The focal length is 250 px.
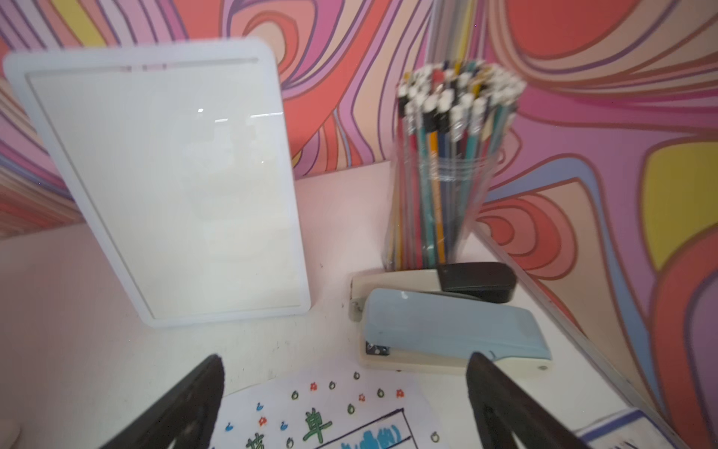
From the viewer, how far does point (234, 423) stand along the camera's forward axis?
19.8 centimetres

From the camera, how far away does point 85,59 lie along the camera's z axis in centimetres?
15.5

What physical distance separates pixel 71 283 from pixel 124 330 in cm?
11.6

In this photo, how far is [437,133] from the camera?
0.545ft

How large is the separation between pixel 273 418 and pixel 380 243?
0.197 metres

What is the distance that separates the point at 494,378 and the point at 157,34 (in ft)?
1.489

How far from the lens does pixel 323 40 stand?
36.0cm

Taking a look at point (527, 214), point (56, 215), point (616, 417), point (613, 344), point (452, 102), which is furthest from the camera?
point (56, 215)

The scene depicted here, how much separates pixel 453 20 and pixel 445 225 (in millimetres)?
299

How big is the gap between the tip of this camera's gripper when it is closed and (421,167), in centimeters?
13.7

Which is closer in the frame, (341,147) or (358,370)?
(358,370)

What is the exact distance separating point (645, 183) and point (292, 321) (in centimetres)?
31.6

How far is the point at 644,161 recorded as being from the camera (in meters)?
0.191

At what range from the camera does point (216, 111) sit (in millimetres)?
174

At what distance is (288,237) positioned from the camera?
22.2 cm

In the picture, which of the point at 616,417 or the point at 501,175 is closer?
the point at 616,417

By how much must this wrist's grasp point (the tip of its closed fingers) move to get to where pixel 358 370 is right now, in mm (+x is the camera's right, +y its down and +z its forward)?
(10, 69, 126)

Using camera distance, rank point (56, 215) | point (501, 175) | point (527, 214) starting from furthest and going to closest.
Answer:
1. point (56, 215)
2. point (501, 175)
3. point (527, 214)

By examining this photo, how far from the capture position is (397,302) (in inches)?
7.85

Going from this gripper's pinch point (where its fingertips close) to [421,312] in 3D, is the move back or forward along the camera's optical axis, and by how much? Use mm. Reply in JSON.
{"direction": "forward", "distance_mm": 102}

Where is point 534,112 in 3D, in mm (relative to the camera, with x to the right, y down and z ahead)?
(199, -111, 266)

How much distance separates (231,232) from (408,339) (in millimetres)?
167

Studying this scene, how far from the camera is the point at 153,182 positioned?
0.634 ft

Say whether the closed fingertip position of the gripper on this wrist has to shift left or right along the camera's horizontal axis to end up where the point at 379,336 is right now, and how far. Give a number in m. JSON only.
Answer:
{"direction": "right", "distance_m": 0.025}

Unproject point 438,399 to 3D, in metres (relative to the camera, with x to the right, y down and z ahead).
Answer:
(0.075, 0.133, 0.204)

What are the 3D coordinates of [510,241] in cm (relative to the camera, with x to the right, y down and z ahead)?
(21.5, 2.1, 32.9)

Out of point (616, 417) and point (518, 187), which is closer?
point (616, 417)
